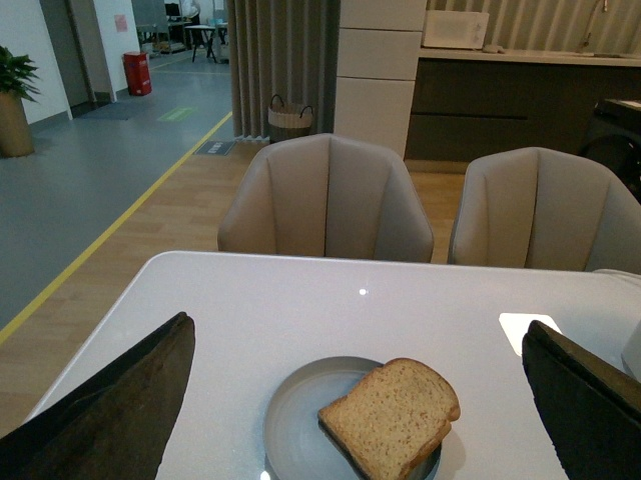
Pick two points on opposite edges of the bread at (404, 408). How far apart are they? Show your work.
Actual size: about 14.4 cm
Edges: (347, 456), (442, 378)
Size in the image = sqrt((442 - 347)^2 + (456 - 378)^2) = 123 px
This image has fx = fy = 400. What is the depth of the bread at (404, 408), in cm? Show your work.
Distance = focal length * actual size / size in the image = 400 * 14.4 / 123 = 46.8 cm
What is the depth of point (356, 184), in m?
0.93
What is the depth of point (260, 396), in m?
0.51
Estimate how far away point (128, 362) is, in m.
0.08
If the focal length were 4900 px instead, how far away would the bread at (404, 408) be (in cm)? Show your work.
Distance = focal length * actual size / size in the image = 4900 * 14.4 / 123 = 573.7 cm
